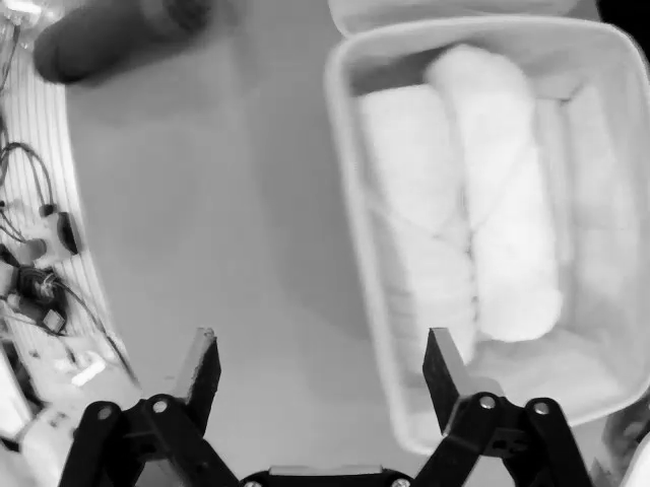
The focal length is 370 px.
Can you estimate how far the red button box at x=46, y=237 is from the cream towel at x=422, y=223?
0.577 meters

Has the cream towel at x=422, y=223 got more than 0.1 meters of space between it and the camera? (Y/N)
Y

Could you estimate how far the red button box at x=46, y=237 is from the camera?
0.482 meters

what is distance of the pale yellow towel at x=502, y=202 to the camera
0.233 meters

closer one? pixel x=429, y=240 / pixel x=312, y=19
Pixel x=429, y=240

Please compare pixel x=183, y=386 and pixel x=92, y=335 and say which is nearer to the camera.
Pixel x=183, y=386

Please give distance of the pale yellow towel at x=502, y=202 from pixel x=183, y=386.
0.223 meters

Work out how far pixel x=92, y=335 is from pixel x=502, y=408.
0.686 meters

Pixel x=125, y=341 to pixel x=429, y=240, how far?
0.367 meters

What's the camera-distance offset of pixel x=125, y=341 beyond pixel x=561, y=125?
0.126 meters

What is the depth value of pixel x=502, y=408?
0.092 meters

